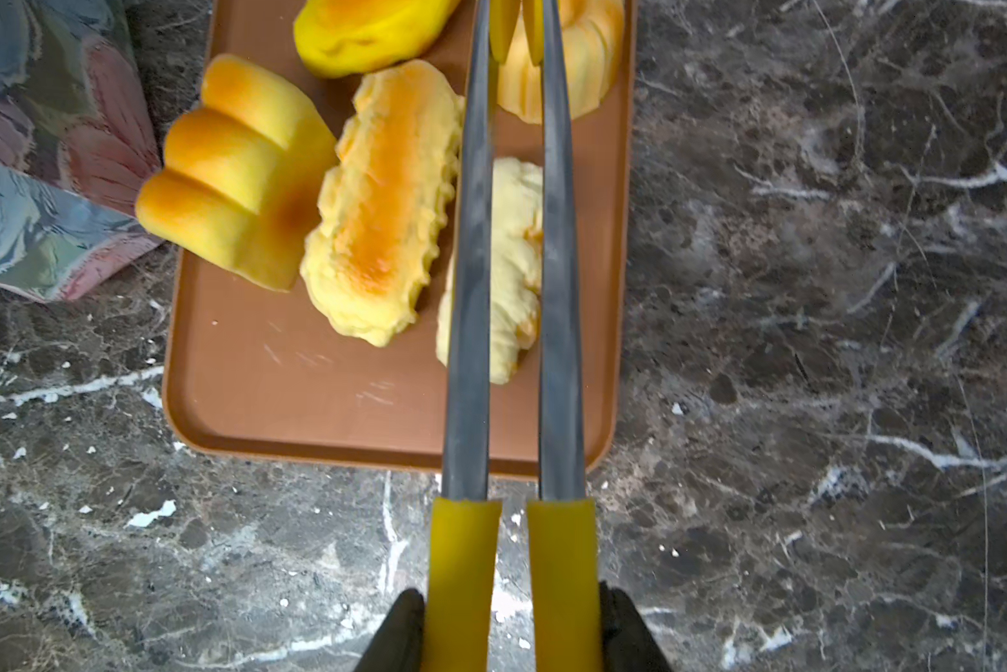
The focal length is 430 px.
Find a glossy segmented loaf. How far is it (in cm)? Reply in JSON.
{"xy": [386, 194], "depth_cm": 22.8}
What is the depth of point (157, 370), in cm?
27.3
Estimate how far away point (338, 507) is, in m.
0.26
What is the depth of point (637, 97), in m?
0.28
